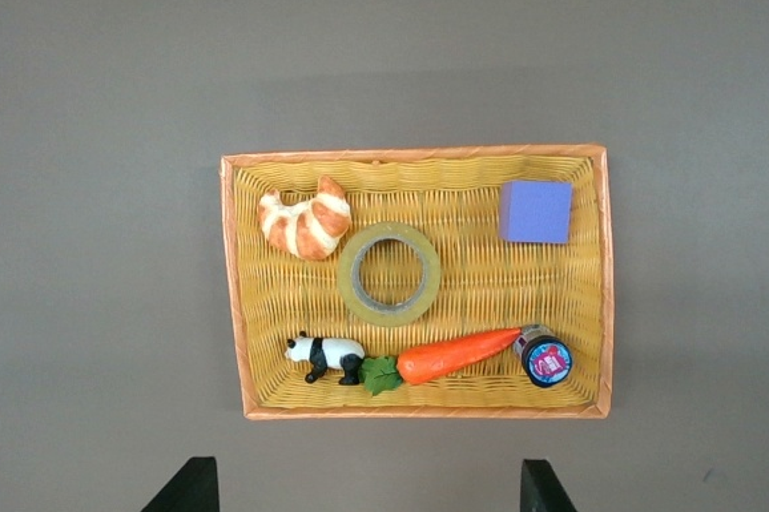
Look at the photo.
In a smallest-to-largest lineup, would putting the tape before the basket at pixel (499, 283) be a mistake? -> no
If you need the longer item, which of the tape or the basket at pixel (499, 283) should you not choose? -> the tape
